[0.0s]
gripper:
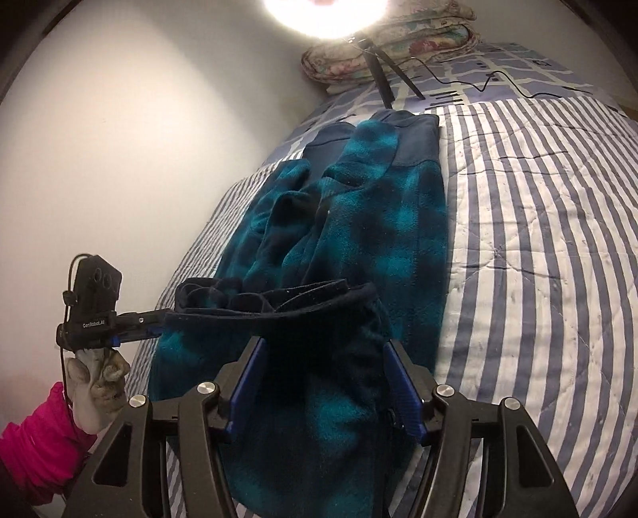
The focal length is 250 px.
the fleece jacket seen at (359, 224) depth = 19.4 centimetres
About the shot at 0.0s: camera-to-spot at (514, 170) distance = 16.2 centimetres
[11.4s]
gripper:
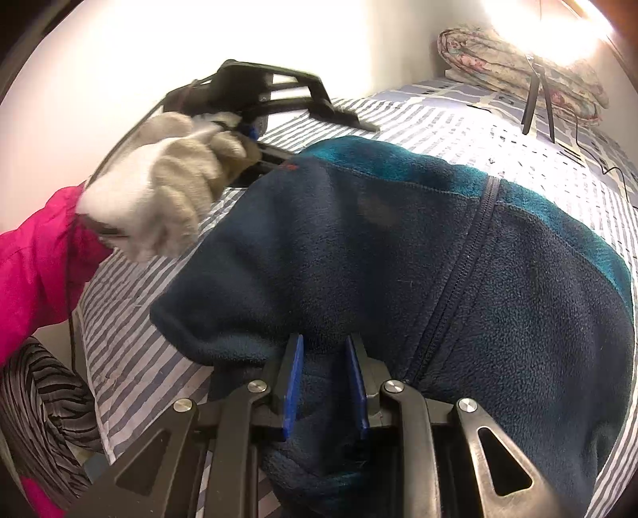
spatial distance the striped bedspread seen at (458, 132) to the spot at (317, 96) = 28.6 centimetres
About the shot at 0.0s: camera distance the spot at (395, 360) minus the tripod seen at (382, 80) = -30.4 centimetres
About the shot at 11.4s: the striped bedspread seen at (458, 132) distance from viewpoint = 29.9 centimetres
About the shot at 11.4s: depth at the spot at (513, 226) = 8.6 centimetres
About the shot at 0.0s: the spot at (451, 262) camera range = 15.9 centimetres
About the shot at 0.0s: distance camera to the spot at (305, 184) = 34.1 centimetres
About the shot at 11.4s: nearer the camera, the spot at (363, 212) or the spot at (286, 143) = the spot at (363, 212)
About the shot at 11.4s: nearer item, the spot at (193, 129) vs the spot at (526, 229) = the spot at (526, 229)
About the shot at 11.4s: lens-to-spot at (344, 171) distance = 13.8 centimetres
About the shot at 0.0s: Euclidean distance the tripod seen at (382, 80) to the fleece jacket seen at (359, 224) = 44.7 centimetres
